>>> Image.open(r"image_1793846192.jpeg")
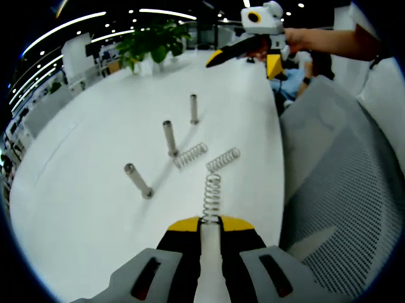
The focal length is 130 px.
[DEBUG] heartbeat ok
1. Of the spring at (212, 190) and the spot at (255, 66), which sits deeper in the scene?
Between the spot at (255, 66) and the spring at (212, 190), the one that lies farther from the camera is the spot at (255, 66).
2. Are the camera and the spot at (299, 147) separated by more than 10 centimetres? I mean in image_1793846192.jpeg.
Yes.
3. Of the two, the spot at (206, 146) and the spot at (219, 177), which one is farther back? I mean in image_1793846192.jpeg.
Of the spot at (206, 146) and the spot at (219, 177), the more distant from the viewpoint is the spot at (206, 146).
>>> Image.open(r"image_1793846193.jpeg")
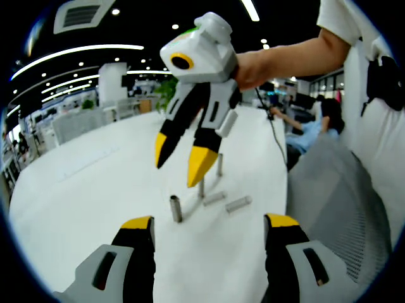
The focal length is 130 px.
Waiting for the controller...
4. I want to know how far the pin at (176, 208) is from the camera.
The z-distance from the camera to the pin at (176, 208) is 19.1 centimetres.
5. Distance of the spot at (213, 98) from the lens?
Seen from the camera, the spot at (213, 98) lies at a depth of 14.2 centimetres.
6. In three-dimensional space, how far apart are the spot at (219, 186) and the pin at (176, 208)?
In the real scene, the spot at (219, 186) and the pin at (176, 208) are separated by 13.0 centimetres, point to point.
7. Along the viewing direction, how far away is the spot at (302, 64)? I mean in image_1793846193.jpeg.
From where the picture was taken, the spot at (302, 64) is about 13.8 centimetres away.
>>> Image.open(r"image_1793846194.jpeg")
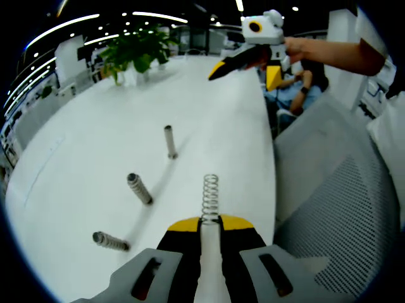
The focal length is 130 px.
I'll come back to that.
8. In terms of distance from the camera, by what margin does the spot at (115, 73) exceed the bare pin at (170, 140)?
Depth-wise, the spot at (115, 73) exceeds the bare pin at (170, 140) by 23.4 centimetres.
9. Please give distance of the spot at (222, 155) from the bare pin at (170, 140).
The vector from the spot at (222, 155) to the bare pin at (170, 140) has a length of 9.3 centimetres.
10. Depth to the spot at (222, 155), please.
Relative to the camera, the spot at (222, 155) sits at a depth of 23.0 centimetres.
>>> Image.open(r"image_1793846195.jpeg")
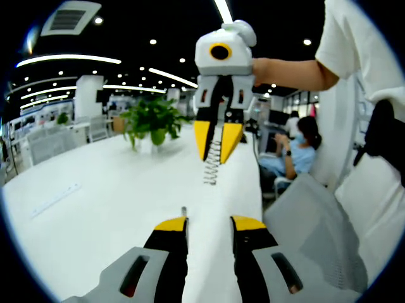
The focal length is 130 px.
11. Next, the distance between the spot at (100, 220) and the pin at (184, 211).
From the spot at (100, 220) to the pin at (184, 211) it is 22.5 centimetres.
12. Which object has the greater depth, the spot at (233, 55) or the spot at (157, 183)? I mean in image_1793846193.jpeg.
Between the spot at (233, 55) and the spot at (157, 183), the greater distance from the camera belongs to the spot at (157, 183).
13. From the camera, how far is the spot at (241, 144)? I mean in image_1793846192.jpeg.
The distance from the camera to the spot at (241, 144) is 22.2 centimetres.
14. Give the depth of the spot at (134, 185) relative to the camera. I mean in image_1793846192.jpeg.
Along the camera's viewing axis, the spot at (134, 185) is 16.7 centimetres out.
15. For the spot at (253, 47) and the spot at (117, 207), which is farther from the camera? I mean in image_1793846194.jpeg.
Of the pair the spot at (253, 47) and the spot at (117, 207), the one farther out is the spot at (253, 47).
